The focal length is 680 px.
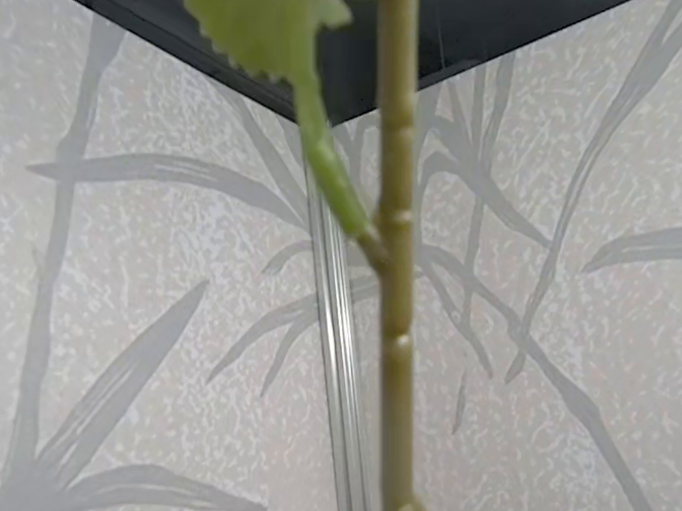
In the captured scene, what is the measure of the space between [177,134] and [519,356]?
441mm

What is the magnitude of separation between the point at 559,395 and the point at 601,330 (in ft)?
0.271

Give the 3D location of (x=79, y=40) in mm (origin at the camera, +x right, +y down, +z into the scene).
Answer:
(-237, -177, 702)

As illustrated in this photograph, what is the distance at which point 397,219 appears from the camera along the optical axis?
0.255ft

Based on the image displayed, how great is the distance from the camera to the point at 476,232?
83.2 centimetres

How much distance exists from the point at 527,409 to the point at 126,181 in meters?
0.481

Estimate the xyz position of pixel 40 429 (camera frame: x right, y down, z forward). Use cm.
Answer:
(-24.4, 13.8, 56.9)

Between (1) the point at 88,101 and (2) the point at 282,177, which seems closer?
(1) the point at 88,101

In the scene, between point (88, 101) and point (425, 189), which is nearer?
point (88, 101)

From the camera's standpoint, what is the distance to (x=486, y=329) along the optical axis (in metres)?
0.803

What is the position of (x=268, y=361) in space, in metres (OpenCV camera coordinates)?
(-0.083, 0.123, 0.809)

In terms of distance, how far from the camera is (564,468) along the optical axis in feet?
2.358

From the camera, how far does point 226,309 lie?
77.7cm

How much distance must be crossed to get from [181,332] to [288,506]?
9.13 inches

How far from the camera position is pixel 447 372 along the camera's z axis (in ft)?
2.698

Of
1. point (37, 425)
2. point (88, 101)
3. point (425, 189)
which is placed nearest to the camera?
point (37, 425)

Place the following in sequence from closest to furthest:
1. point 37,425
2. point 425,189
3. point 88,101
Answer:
point 37,425 < point 88,101 < point 425,189

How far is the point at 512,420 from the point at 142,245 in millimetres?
438

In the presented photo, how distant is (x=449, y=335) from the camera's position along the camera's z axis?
2.726 feet

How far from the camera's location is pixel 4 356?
0.564 metres

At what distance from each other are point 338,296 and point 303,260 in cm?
6.3

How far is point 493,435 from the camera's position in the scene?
77.3 cm
